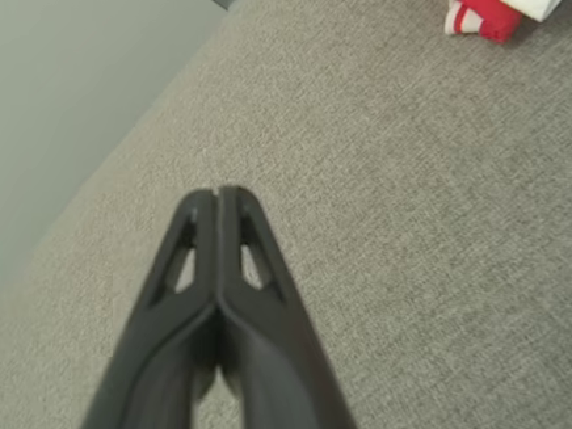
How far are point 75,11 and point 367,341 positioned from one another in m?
0.504

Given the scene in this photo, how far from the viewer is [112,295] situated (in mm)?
336

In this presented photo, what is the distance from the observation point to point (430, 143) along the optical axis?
220 mm

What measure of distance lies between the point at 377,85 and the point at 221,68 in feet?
0.460

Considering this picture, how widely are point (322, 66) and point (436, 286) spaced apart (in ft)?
0.408

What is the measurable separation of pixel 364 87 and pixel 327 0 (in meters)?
0.074

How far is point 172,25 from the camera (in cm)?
62.8

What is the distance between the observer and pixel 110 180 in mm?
414

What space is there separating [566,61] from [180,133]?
0.726ft

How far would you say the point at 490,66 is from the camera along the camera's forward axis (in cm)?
21.6

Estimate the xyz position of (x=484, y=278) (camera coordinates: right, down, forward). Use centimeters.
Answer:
(5.4, 1.7, 18.9)

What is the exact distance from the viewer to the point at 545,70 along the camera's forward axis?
0.658 ft

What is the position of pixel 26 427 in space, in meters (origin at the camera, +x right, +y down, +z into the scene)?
(-0.142, 0.117, 0.350)

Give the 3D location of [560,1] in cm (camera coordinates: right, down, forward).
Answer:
(8.4, -6.6, 20.5)

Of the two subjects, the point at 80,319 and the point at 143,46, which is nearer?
the point at 80,319

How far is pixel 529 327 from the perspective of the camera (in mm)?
176

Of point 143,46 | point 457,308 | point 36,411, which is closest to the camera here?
point 457,308

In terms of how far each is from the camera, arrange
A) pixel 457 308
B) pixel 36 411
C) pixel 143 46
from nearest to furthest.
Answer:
pixel 457 308 → pixel 36 411 → pixel 143 46

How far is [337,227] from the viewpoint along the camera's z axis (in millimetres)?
235

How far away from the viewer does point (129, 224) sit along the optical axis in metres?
0.361

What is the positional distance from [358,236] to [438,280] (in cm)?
3.7

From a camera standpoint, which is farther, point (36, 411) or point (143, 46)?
point (143, 46)
